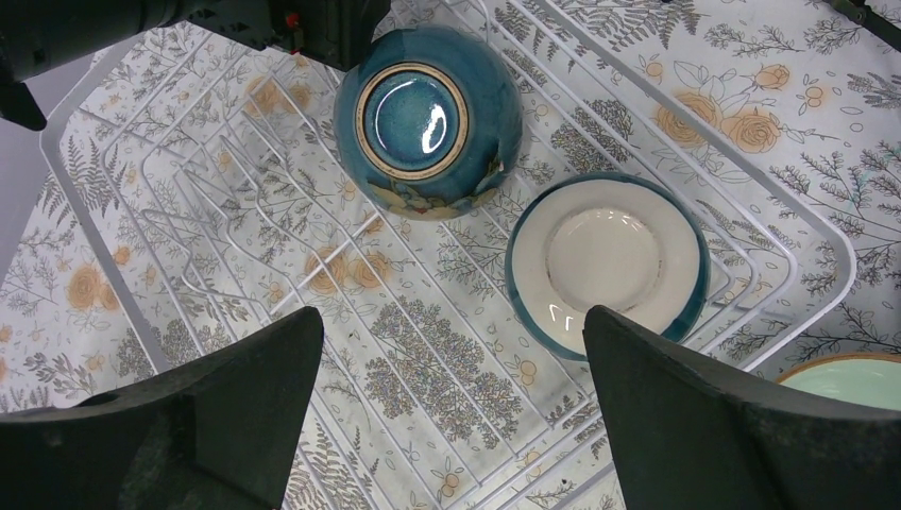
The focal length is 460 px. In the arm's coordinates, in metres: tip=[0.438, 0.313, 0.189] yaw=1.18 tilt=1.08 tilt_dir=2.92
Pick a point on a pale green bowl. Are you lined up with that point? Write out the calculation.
Pale green bowl: at (852, 377)
Going straight down, the gripper lands at: (517, 328)
Offset right in the picture ≈ 0.160 m
Offset up in the picture ≈ -0.026 m
Picture right, in the arm's axes = (cos(yaw), sin(yaw)) = (cos(1.18), sin(1.18)) = (0.381, 0.925)
Picture up, in the arm's axes = (-sin(yaw), cos(yaw)) = (-0.925, 0.381)
Move = offset right · picture right + offset up · picture up = 0.160 · (0.381, 0.925) + (-0.026) · (-0.925, 0.381) = (0.085, 0.138) m
Goal = tip + move = (0.438, 0.313) + (0.085, 0.138) = (0.523, 0.451) m
Distance to move = √(0.085² + 0.138²) = 0.162 m
Lined up (within 0.02 m)? 0.162 ≥ 0.02, so no
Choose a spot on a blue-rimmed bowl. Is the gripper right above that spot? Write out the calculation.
Blue-rimmed bowl: at (608, 247)
Going straight down, the gripper lands at: (517, 328)
Offset right in the picture ≈ 0.052 m
Offset up in the picture ≈ 0.037 m
Picture right, in the arm's axes = (cos(yaw), sin(yaw)) = (cos(1.18), sin(1.18)) = (0.381, 0.925)
Picture up, in the arm's axes = (-sin(yaw), cos(yaw)) = (-0.925, 0.381)
Move = offset right · picture right + offset up · picture up = 0.052 · (0.381, 0.925) + 0.037 · (-0.925, 0.381) = (-0.014, 0.062) m
Goal = tip + move = (0.438, 0.313) + (-0.014, 0.062) = (0.424, 0.375) m
Distance to move = √((-0.014)² + 0.062²) = 0.064 m
Lined up (within 0.02 m)? 0.064 ≥ 0.02, so no
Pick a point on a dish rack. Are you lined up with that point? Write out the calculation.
Dish rack: at (461, 430)
Going straight down, the gripper lands at: (517, 328)
Offset right in the picture ≈ -0.054 m
Offset up in the picture ≈ -0.070 m
Picture right, in the arm's axes = (cos(yaw), sin(yaw)) = (cos(1.18), sin(1.18)) = (0.381, 0.925)
Picture up, in the arm's axes = (-sin(yaw), cos(yaw)) = (-0.925, 0.381)
Move = offset right · picture right + offset up · picture up = -0.054 · (0.381, 0.925) + (-0.070) · (-0.925, 0.381) = (0.044, -0.077) m
Goal = tip + move = (0.438, 0.313) + (0.044, -0.077) = (0.482, 0.236) m
Distance to move = √(0.044² + (-0.077)²) = 0.089 m
Lined up (within 0.02 m)? 0.089 ≥ 0.02, so no
